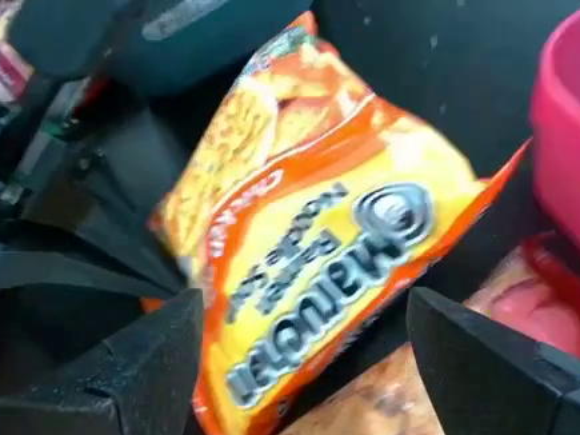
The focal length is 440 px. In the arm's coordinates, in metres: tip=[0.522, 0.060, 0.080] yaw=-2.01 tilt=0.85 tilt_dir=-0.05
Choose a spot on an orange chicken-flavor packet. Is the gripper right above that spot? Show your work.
Orange chicken-flavor packet: at (310, 260)
Where the gripper would land: (349, 338)
Offset right in the picture ≈ -0.011 m
Offset up in the picture ≈ 0.026 m
Picture right, in the arm's axes = (cos(yaw), sin(yaw)) = (cos(-2.01), sin(-2.01)) = (-0.425, -0.905)
Picture up, in the arm's axes = (-sin(yaw), cos(yaw)) = (0.905, -0.425)
Move = offset right · picture right + offset up · picture up = -0.011 · (-0.425, -0.905) + 0.026 · (0.905, -0.425) = (0.028, -0.001) m
New position = tip + move = (0.522, 0.060) + (0.028, -0.001) = (0.550, 0.059) m
Length of the move = √(0.028² + (-0.001)²) = 0.028 m
Lined up (within 0.02 m)? 0.028 ≥ 0.02, so no
